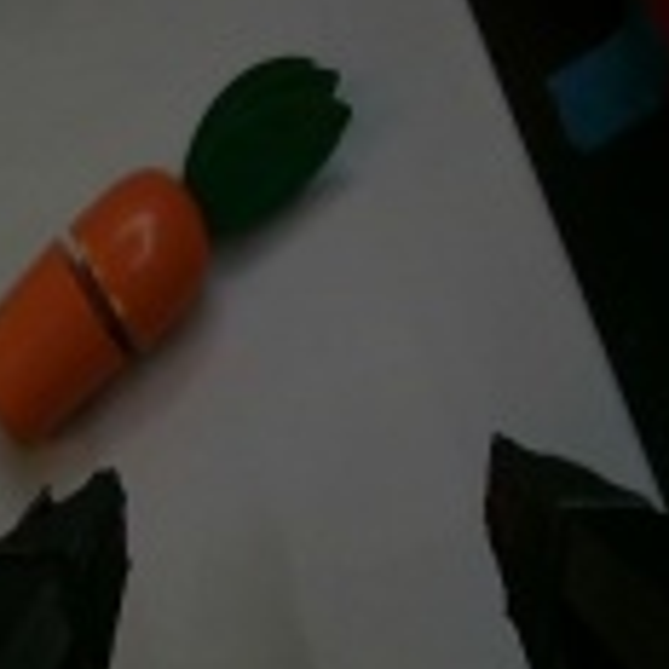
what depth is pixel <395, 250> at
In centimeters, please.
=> 31.2 cm
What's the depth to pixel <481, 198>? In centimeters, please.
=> 31.4 cm
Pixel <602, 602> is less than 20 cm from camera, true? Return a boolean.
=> true
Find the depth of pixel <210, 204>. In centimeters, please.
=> 29.7 cm
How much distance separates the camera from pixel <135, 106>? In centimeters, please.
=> 33.7 cm
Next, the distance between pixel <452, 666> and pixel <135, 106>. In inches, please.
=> 7.4 in
